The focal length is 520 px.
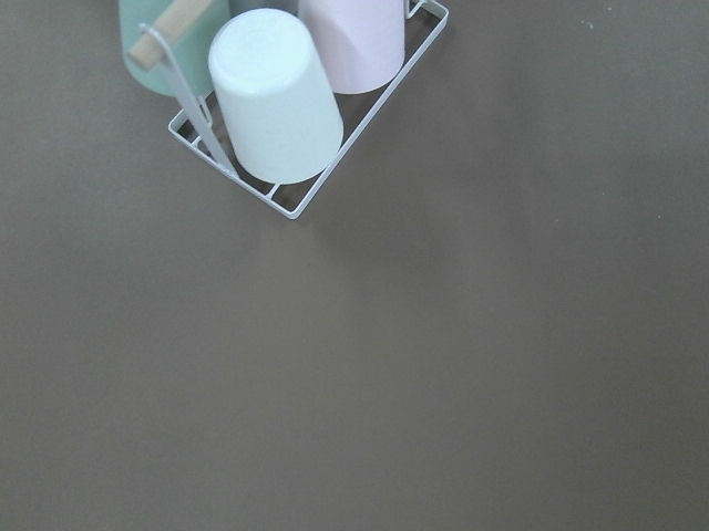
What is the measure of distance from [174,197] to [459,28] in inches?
11.49

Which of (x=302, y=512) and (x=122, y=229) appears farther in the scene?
(x=122, y=229)

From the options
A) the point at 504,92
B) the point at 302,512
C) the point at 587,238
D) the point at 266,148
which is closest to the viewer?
the point at 266,148

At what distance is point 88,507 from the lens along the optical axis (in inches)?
14.96

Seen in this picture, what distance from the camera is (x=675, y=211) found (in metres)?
0.421

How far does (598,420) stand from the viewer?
38.7 centimetres

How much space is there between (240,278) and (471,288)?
0.185 metres

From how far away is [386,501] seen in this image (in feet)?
1.237

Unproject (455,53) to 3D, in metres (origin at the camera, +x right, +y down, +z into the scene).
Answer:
(0.089, -0.191, 0.456)

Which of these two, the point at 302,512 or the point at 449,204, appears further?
the point at 449,204

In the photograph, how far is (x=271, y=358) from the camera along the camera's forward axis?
40.1 cm

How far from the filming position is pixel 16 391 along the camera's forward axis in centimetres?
39.9

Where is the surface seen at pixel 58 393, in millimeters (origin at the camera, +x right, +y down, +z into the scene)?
(-230, 97, 399)

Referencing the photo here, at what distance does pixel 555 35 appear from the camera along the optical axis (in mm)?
458

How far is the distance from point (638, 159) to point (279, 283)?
316 millimetres

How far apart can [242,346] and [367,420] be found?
11.2cm

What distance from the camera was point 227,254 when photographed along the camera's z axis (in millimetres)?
420

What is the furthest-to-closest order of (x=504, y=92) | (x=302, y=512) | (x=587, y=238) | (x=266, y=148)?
1. (x=504, y=92)
2. (x=587, y=238)
3. (x=302, y=512)
4. (x=266, y=148)

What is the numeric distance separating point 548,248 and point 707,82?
0.695ft

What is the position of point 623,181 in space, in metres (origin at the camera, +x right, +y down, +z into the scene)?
(0.223, -0.072, 0.427)

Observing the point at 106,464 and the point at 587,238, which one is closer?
the point at 106,464

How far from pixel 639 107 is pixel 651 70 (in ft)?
0.130

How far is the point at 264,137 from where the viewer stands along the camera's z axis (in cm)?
30.5
